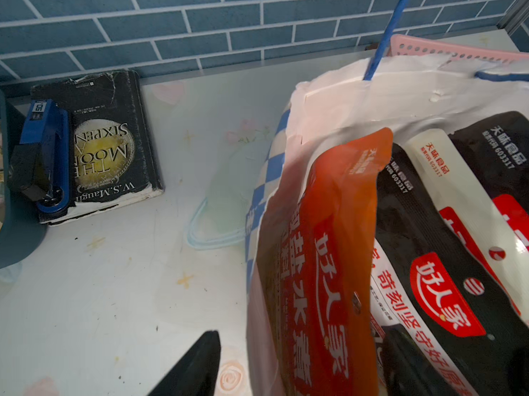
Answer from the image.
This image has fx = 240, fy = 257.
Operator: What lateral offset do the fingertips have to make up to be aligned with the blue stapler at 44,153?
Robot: Left 12.7 inches
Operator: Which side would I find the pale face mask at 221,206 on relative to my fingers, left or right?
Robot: Left
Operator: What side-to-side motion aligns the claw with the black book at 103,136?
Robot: Left 11.7 inches
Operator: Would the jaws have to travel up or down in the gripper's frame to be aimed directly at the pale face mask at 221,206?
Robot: Down
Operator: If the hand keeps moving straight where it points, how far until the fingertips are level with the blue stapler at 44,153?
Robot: 9.0 inches
